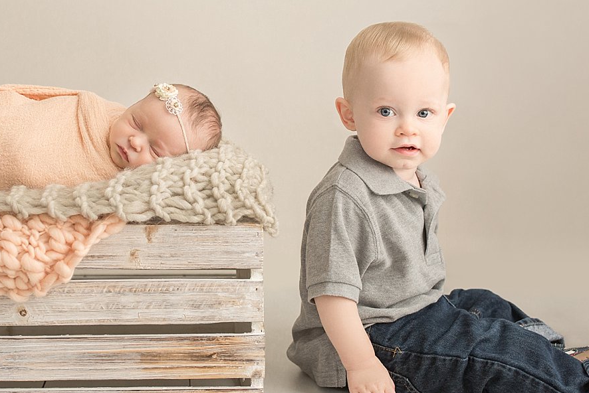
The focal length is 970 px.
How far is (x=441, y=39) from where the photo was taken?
2.85 metres

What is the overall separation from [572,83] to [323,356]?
150 centimetres

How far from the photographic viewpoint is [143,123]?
1.68 m

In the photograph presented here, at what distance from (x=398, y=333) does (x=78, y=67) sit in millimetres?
1432

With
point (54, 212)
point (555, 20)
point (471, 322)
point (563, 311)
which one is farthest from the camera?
point (555, 20)

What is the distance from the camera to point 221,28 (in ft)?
9.16

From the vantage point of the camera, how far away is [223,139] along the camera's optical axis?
181 centimetres

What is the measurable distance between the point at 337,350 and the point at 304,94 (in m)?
1.27

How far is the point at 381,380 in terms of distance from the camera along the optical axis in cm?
166

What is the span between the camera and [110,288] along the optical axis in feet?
5.02

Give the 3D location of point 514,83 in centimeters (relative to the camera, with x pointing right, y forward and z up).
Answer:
(64, 290, 33)

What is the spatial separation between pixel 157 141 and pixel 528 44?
156 centimetres

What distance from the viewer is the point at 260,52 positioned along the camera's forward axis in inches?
111

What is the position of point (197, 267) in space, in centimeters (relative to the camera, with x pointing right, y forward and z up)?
(-15, 153, -11)

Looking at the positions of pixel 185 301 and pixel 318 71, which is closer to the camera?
pixel 185 301

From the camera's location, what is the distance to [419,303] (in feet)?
5.89

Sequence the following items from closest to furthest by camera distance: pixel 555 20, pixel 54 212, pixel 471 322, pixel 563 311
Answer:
pixel 54 212
pixel 471 322
pixel 563 311
pixel 555 20

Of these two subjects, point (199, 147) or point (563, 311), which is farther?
point (563, 311)

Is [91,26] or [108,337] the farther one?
[91,26]

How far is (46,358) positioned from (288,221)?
139cm

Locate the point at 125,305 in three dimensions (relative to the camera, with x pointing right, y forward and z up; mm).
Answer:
(-268, 1541, -173)

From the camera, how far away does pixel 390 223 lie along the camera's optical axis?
1749 mm

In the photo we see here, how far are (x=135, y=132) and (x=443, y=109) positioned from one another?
0.54 metres
